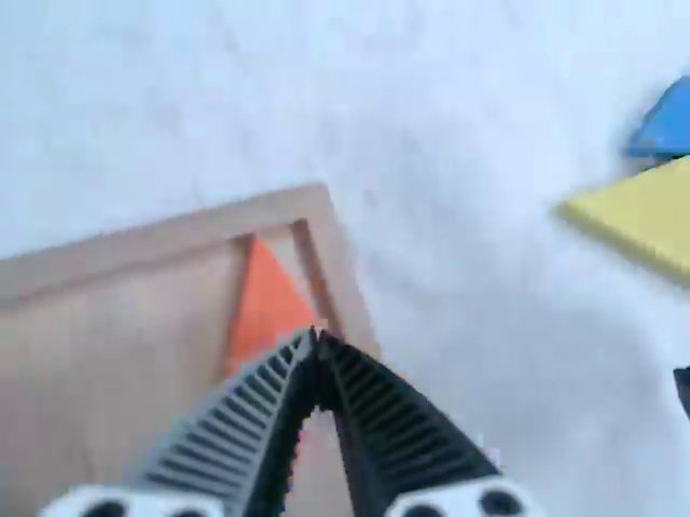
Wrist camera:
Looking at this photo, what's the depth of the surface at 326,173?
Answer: 167 mm
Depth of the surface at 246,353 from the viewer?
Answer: 150 mm
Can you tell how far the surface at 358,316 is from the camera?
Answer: 160 mm
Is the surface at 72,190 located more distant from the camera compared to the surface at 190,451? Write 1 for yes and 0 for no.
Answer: 1
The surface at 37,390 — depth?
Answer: 134 mm
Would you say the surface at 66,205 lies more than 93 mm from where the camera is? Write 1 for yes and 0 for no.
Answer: 1
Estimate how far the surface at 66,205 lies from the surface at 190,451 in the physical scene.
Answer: 95 mm
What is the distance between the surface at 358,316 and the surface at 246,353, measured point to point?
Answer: 38 mm
